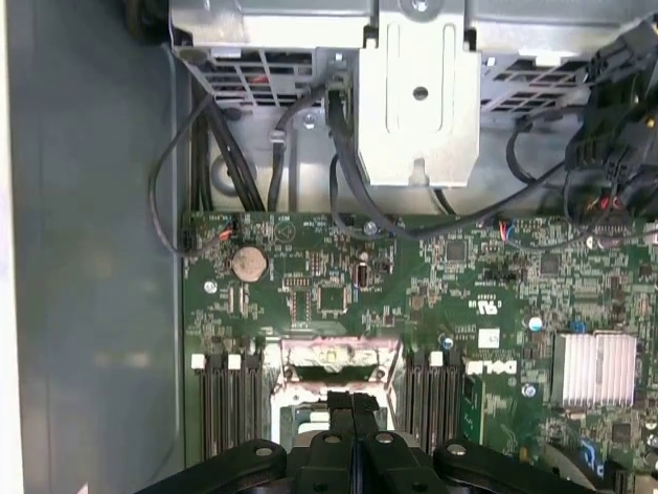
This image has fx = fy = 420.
**Question:** The point at [319, 122] to the point at [470, 425], how far (cm)? A rough figure will do.
**Answer:** 20

**Question:** Is the point at [470, 425] less than 40 centimetres out from the lens?
**Answer:** Yep.

**Question:** Tell me the distance from the camera to the point at [82, 85]. Measure in cm. A rough figure will do.
**Answer:** 15

**Question:** 20 centimetres: is the point at [196, 342] farther than that from the camera?
**Answer:** Yep.

**Question:** Distance of the point at [191, 108] from the lens (cm)? A rough figure will do.
**Answer:** 25

**Question:** What distance is there between the point at [535, 368] and the point at [82, 85] (cm)? A rough figure will do.
**Answer:** 28

**Question:** From the point at [191, 108], how far is the point at [196, 342] (cm)? A rough figure will do.
**Answer:** 14

